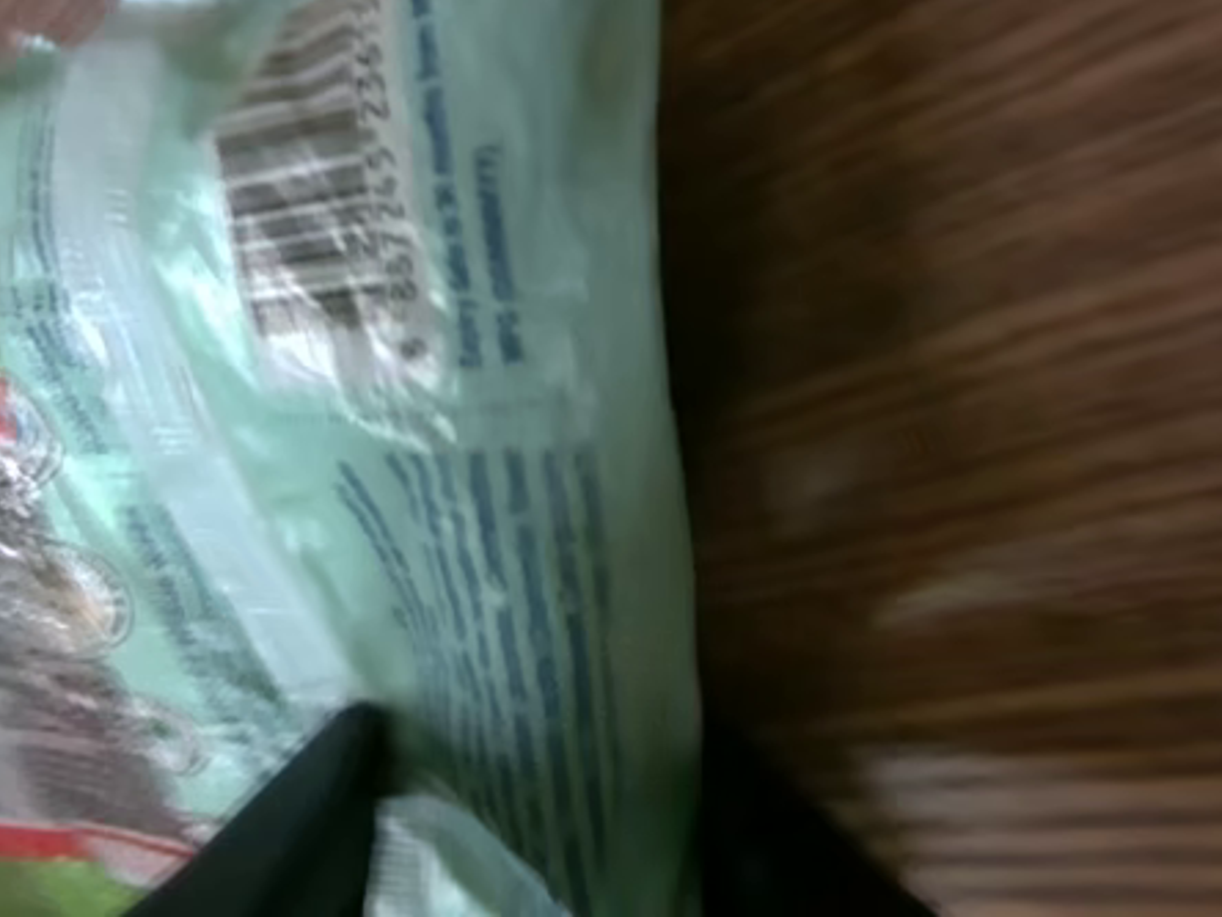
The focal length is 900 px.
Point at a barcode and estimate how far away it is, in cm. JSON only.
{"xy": [328, 265], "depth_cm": 6.6}
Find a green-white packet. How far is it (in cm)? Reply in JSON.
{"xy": [315, 185], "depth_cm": 6.5}
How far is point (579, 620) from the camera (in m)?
0.069
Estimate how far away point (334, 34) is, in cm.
6.2
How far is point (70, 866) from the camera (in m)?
0.151
